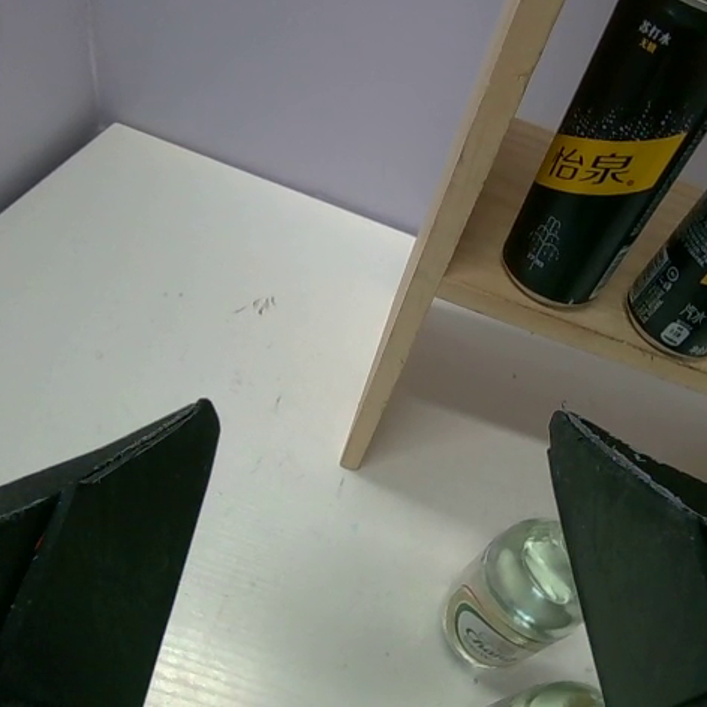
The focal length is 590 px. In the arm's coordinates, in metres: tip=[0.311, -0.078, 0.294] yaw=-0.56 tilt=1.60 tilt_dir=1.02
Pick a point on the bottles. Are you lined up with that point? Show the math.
Bottles: pixel (516, 595)
Going straight down, the gripper lands at: (260, 671)
Gap right in the picture ≈ 0.115 m
Gap up in the picture ≈ 0.021 m
Picture right, in the arm's axes = (cos(yaw), sin(yaw)) = (cos(-0.56), sin(-0.56)) = (0.847, -0.531)
Picture up, in the arm's axes = (-sin(yaw), cos(yaw)) = (0.531, 0.847)
Move = gap right · picture right + gap up · picture up = 0.115 · (0.847, -0.531) + 0.021 · (0.531, 0.847) = (0.109, -0.043) m
New position = tip + move = (0.311, -0.078) + (0.109, -0.043) = (0.420, -0.121) m
Length of the move = √(0.109² + (-0.043)²) = 0.117 m
Lined up (within 0.02 m)? 0.117 ≥ 0.02, so no
